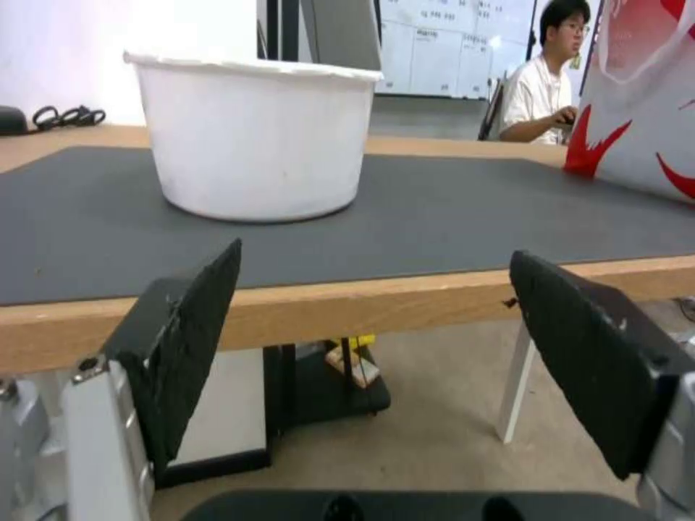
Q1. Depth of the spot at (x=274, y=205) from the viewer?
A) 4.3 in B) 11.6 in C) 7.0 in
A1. B) 11.6 in

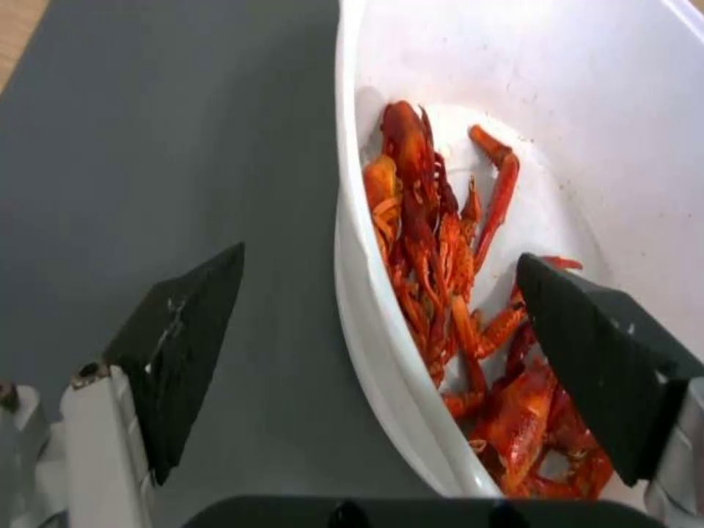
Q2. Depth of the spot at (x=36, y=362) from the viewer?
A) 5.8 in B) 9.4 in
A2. A) 5.8 in

